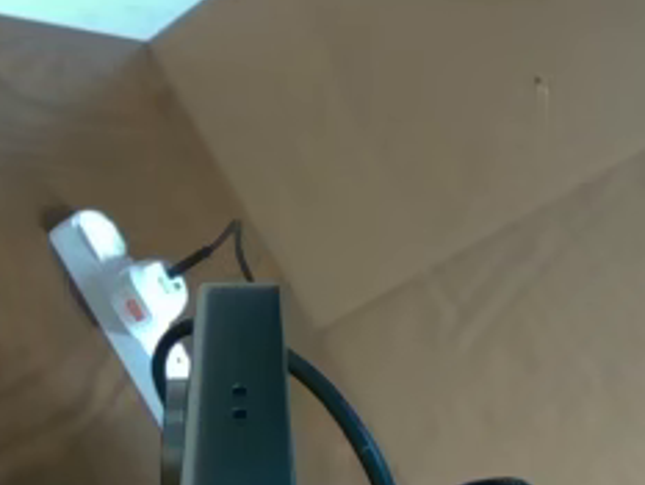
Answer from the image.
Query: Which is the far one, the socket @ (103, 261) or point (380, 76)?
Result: point (380, 76)
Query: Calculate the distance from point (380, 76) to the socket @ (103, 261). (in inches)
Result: 18.8 in
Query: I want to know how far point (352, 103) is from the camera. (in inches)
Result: 41.2 in
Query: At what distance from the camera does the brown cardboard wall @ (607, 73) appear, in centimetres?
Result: 96.6 cm
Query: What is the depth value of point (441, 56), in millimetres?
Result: 1012 mm
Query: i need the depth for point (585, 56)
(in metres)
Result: 0.969 m
